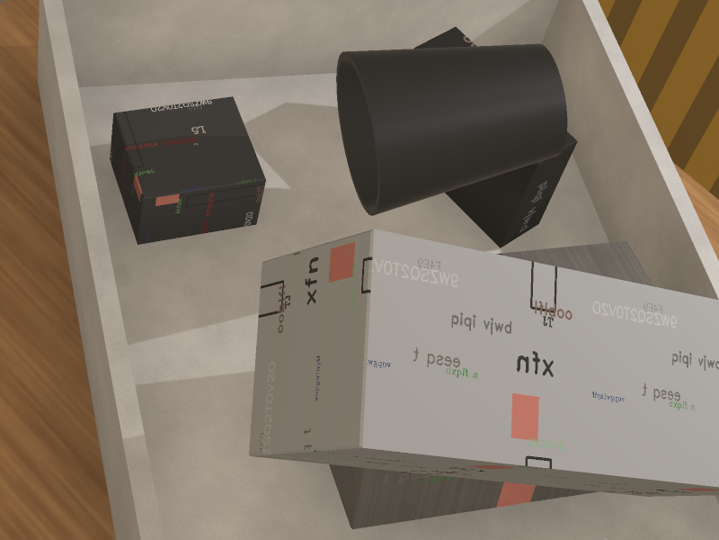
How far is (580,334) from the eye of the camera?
0.551 meters

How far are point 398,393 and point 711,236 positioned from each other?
0.379m

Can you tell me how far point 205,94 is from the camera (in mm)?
813

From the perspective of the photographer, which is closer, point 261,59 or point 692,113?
point 261,59

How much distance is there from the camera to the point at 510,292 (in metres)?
0.535

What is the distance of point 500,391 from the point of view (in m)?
0.526

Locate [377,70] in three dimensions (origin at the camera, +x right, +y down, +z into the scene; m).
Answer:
(0.008, -0.092, 0.676)

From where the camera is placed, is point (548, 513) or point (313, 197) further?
point (313, 197)

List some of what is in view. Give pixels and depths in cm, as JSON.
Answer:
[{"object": "box", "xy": [484, 369], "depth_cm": 52.4}]

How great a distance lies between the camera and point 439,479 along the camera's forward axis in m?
0.644

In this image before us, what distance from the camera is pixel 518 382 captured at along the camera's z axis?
0.531 meters

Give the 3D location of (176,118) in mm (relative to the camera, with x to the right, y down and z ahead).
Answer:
(-93, -77, 748)

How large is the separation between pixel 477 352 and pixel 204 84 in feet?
1.141

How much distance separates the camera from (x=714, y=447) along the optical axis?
0.582 meters

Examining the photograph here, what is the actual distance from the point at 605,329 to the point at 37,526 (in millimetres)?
269

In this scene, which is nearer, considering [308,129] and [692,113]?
[308,129]

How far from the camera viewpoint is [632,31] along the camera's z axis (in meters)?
1.062

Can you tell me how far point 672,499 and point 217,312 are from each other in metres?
0.241
